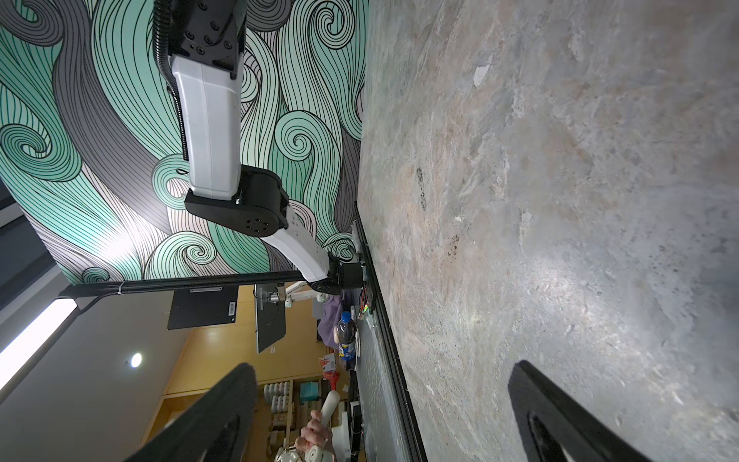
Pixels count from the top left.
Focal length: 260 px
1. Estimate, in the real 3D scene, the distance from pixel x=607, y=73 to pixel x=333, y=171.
75.6 centimetres.
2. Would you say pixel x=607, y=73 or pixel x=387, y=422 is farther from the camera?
Pixel x=387, y=422.
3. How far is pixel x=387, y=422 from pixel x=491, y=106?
52.0 centimetres.
